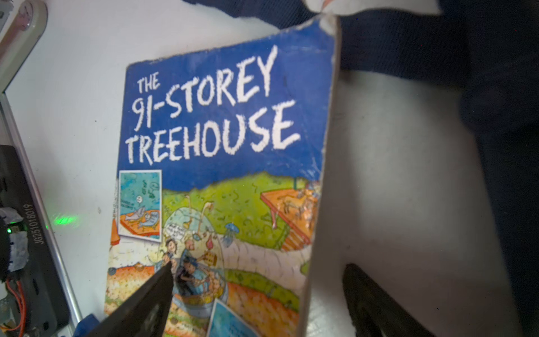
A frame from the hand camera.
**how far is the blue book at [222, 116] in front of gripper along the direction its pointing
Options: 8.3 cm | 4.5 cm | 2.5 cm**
2.5 cm

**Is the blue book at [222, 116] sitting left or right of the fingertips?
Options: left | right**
left

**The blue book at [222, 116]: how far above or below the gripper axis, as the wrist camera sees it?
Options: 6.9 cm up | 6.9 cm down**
6.9 cm up

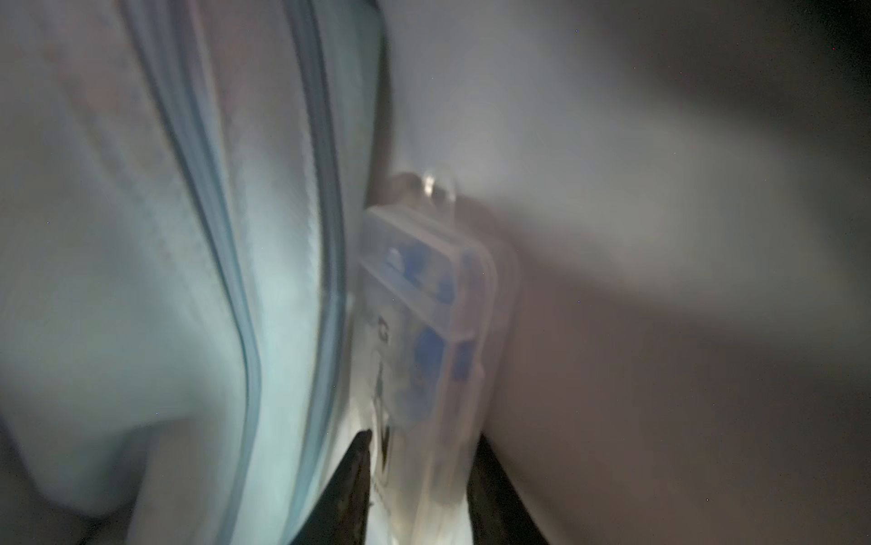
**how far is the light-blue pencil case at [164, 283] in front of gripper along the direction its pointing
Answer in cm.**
0.6 cm.

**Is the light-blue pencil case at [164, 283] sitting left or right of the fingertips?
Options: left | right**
left

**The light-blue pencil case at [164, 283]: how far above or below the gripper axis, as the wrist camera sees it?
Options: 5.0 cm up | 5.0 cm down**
5.0 cm up

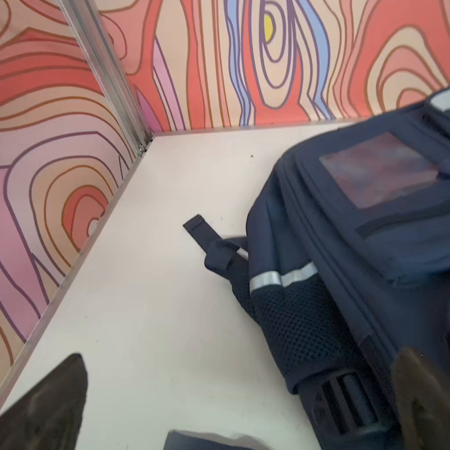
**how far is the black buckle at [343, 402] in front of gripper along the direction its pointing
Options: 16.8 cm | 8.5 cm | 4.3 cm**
4.3 cm

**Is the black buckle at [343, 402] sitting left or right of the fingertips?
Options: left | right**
right

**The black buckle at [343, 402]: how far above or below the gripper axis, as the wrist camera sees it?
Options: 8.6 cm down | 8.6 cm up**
8.6 cm down

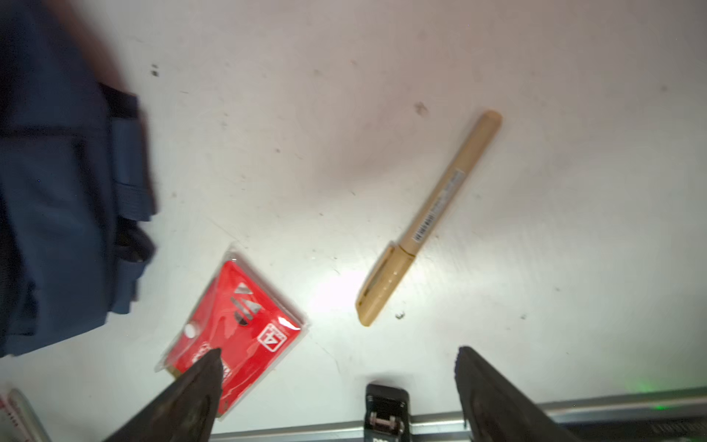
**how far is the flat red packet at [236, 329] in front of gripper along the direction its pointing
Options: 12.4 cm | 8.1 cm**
8.1 cm

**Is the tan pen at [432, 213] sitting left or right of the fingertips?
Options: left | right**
right

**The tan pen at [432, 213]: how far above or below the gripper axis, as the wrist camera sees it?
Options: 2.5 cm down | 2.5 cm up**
2.5 cm up

